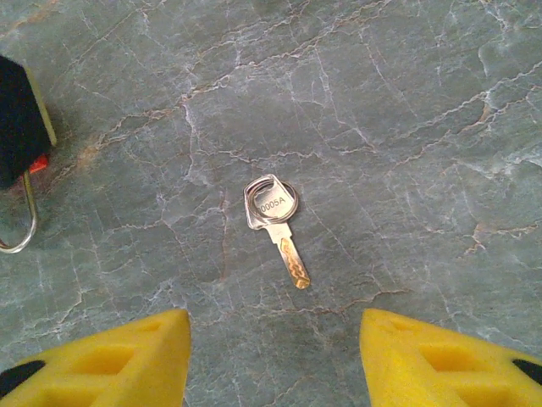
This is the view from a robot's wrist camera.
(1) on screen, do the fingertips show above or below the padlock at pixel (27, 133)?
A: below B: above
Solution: A
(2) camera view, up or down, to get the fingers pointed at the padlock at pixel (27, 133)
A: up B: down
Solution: A
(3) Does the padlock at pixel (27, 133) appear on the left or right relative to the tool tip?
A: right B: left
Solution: B
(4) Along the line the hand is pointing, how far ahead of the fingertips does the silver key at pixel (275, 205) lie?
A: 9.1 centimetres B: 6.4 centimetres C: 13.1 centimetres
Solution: B
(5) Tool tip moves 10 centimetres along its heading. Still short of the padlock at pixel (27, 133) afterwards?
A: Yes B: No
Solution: B
